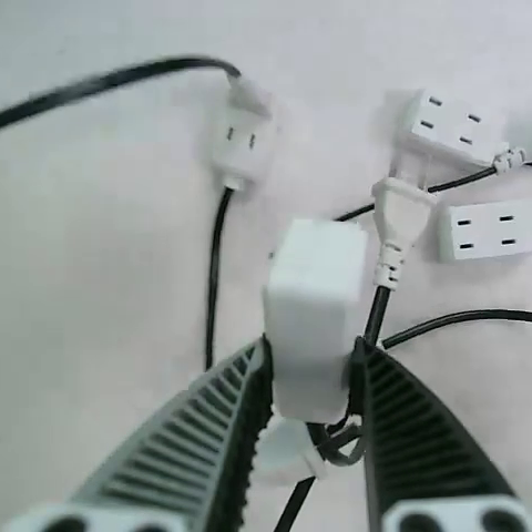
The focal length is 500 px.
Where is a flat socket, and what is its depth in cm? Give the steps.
Location: (493, 231)
Opposite edges: (490, 202), (496, 256)
Span in pixels = sqrt((496 - 490)**2 + (256 - 202)**2) = 54 px
Real span ~ 2.8 cm
Depth = focal length * real span / span in pixels = 500 * 2.8 / 54 = 25.9 cm
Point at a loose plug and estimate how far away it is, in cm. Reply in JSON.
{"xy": [401, 214], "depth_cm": 19.9}
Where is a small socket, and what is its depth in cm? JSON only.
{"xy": [245, 137], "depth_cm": 27.1}
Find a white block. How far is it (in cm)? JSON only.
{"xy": [316, 289], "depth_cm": 10.7}
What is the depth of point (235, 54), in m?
0.281
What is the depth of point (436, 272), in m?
0.281
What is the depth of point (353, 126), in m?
0.281
